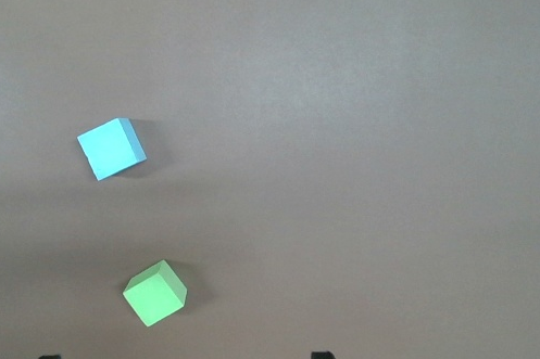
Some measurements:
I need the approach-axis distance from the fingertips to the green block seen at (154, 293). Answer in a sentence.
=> For the fingertips to be even with the green block seen at (154, 293), the arm must advance 38.9 centimeters.
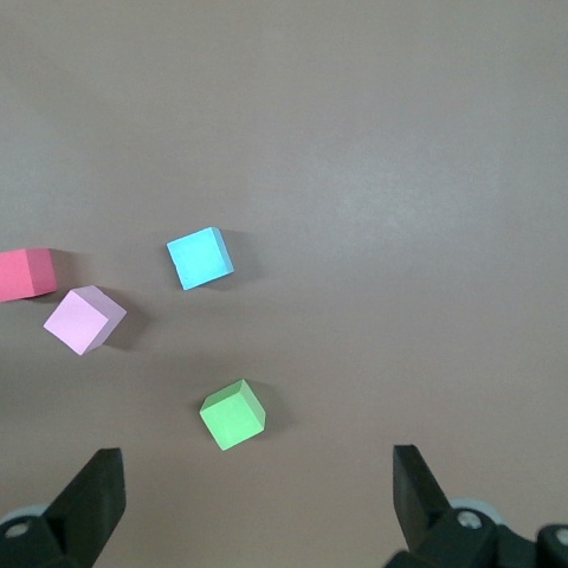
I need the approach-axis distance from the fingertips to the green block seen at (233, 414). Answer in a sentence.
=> For the fingertips to be even with the green block seen at (233, 414), the arm must advance 39.6 centimeters.
